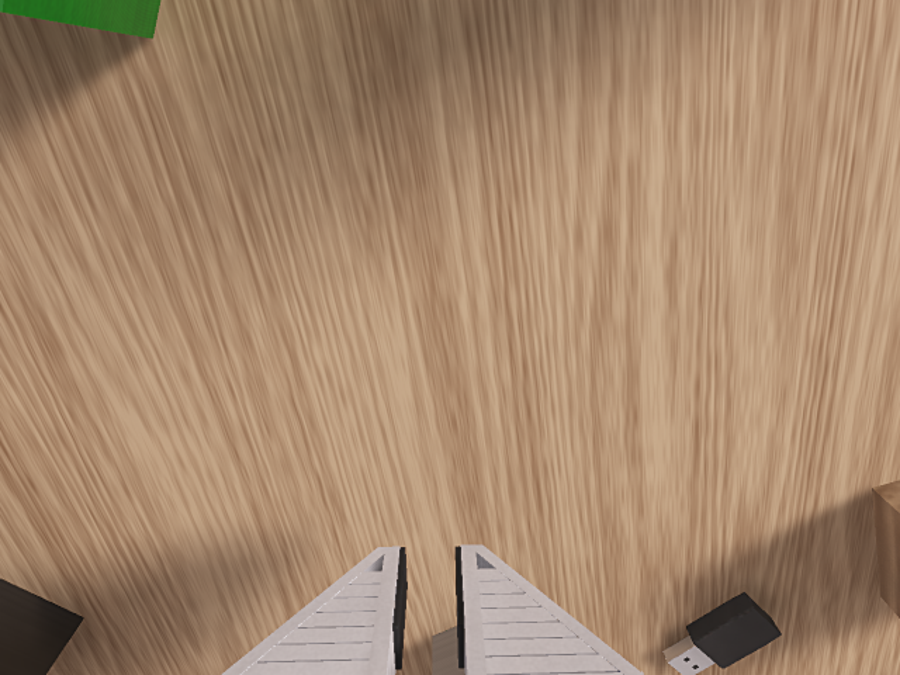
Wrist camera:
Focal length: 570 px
Operator: What is the lateral distance, with direction, from the gripper tips to the USB stick located at <723, 636> in mm? Roughly is fine. Leave out the unit. Use signs: + is left.
Robot: -94
Operator: Teleop question: on the wrist feed, do I drive up or down to aim at the USB stick located at <723, 636>?
Robot: down
Operator: The spot at pixel <183, 317>, left or right of the fingertips, and how much in mm? Roughly is fine. Leave out the unit. Count left as positive.
Robot: +63
Operator: Is the spot at pixel <170, 165> found on the right side of the jaws from the camera's view? (yes/no)
Robot: No
Operator: Sideways and up-down adjustment to point the claw at the spot at pixel <329, 231> in mm? Roughly is fine. Leave out the unit. Count left and down as positive.
Robot: +24, -68
Operator: remaining TCP advance to the spot at pixel <329, 231> in mm? Roughly is fine. Leave out the unit.
Robot: 36
Operator: Tell me whether the spot at pixel <183, 317> is above or below the gripper axis in the wrist view, and how far. Answer in mm. Roughly is fine. Leave out the unit. Count down as positive.
Robot: -46
